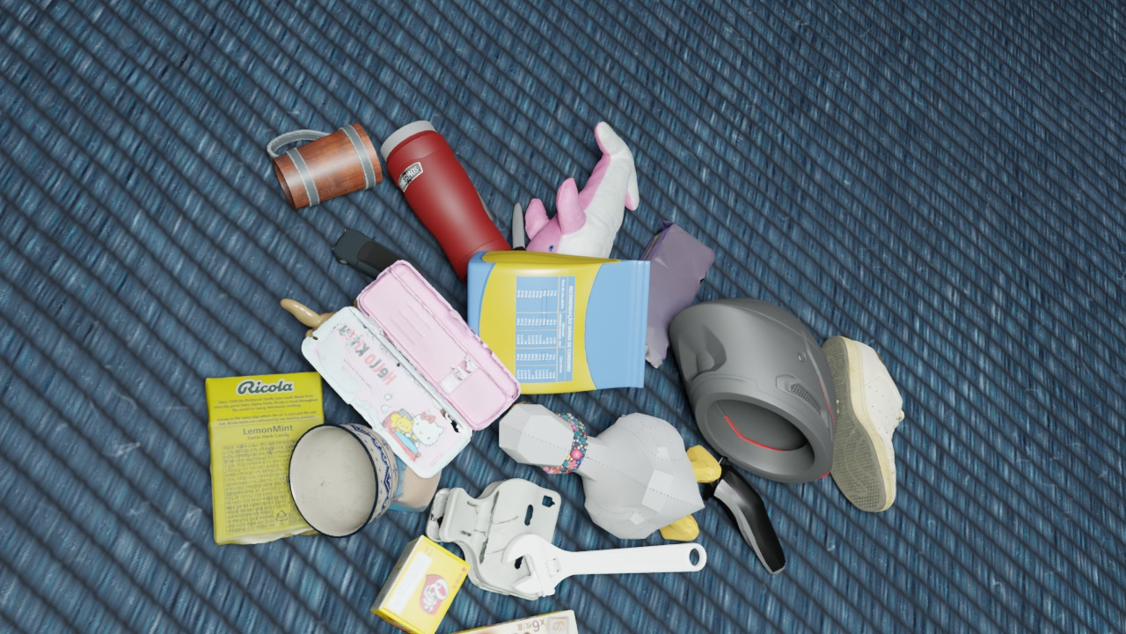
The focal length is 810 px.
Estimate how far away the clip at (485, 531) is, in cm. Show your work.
Opposite edges: (425, 533), (554, 533)
Actual size ≈ 14.5 cm
Apparent size = 554 - 425 = 129 px
Depth = focal length * actual size / apparent size = 810 * 14.5 / 129 = 91.0 cm
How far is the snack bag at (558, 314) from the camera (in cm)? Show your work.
Opposite edges: (466, 320), (647, 320)
Actual size ≈ 21.0 cm
Apparent size = 647 - 466 = 181 px
Depth = focal length * actual size / apparent size = 810 * 21.0 / 181 = 94.0 cm
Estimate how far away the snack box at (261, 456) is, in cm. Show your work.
Opposite edges: (261, 374), (261, 543)
Actual size ≈ 18.4 cm
Apparent size = 543 - 374 = 169 px
Depth = focal length * actual size / apparent size = 810 * 18.4 / 169 = 88.2 cm
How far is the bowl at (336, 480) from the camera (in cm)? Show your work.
Opposite edges: (343, 423), (343, 537)
Actual size ≈ 11.7 cm
Apparent size = 537 - 423 = 114 px
Depth = focal length * actual size / apparent size = 810 * 11.7 / 114 = 83.1 cm
